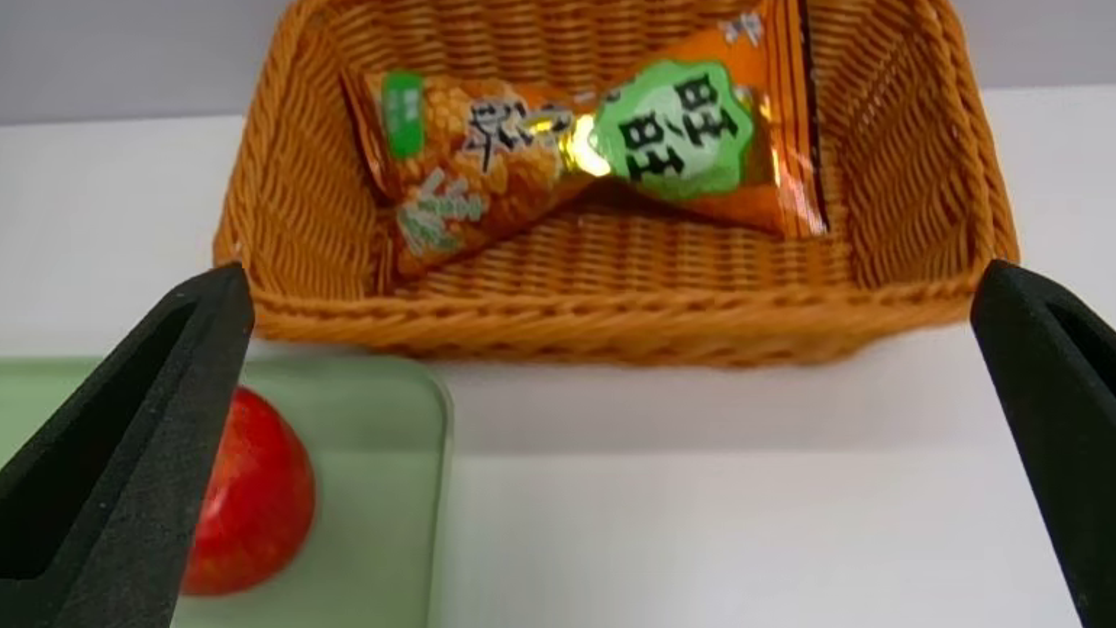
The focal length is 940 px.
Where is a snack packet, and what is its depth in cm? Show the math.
Location: (484, 147)
Edge pixels: (367, 159), (809, 111)
Apparent size = √((809 - 367)² + (159 - 111)²) = 445 px
Real size ≈ 19.8 cm
Depth = focal length · real size / apparent size = 940 · 19.8 / 445 = 41.8 cm
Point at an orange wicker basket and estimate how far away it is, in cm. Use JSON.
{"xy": [793, 309], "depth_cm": 31.9}
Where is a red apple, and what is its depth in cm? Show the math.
Location: (260, 495)
Edge pixels: (235, 591), (283, 419)
Apparent size = √((283 - 235)² + (591 - 419)²) = 179 px
Real size ≈ 6.5 cm
Depth = focal length · real size / apparent size = 940 · 6.5 / 179 = 34.1 cm
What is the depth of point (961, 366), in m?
0.40
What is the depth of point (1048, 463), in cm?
9.9
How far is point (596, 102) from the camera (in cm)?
39.0
